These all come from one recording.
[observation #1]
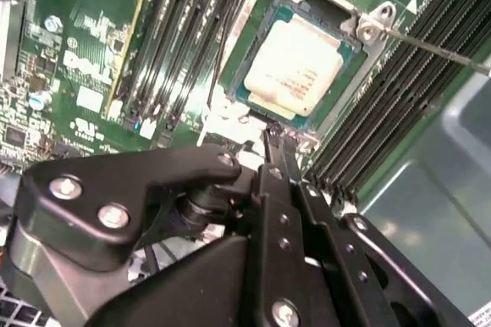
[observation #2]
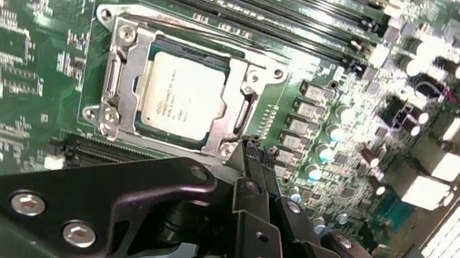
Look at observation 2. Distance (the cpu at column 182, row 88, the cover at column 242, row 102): 1.3 inches
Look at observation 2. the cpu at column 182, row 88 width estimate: 1.8 inches
